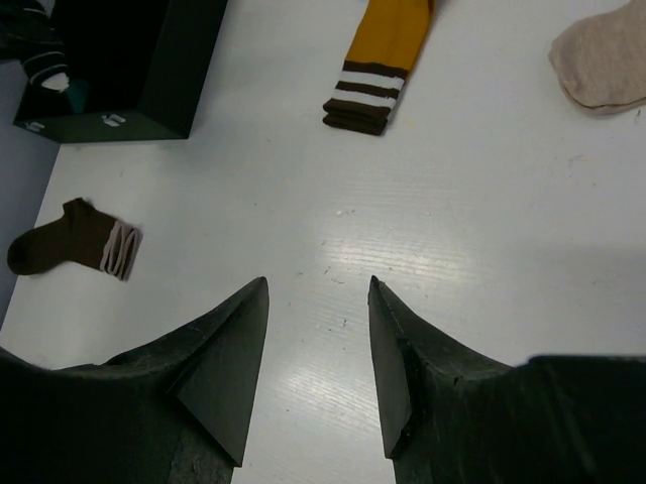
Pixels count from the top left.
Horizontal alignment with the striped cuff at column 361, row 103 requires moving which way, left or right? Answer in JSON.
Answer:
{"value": "right"}
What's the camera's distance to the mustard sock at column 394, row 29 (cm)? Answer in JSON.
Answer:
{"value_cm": 38.8}
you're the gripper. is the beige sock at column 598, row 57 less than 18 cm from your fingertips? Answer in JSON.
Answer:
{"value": false}
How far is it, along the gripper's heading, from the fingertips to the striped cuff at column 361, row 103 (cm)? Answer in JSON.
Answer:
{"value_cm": 26.8}
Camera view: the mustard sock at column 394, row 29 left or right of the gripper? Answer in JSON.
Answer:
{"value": "right"}
